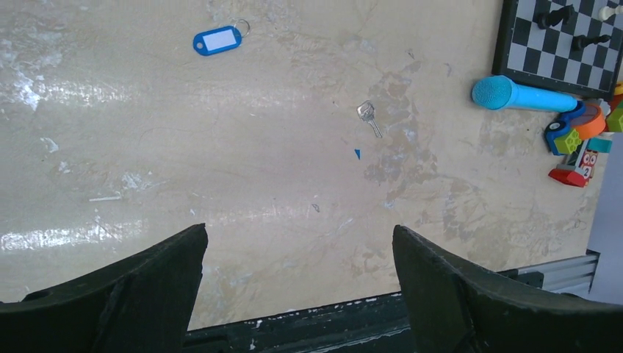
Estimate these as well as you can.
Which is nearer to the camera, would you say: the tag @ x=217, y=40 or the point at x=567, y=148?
the tag @ x=217, y=40
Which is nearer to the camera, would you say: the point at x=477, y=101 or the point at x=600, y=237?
the point at x=477, y=101
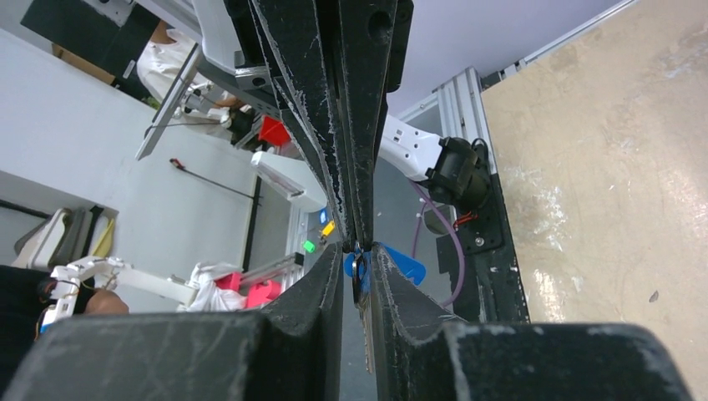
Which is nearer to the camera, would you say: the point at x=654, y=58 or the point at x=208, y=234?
the point at x=654, y=58
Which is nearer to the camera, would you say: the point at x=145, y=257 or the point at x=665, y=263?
the point at x=665, y=263
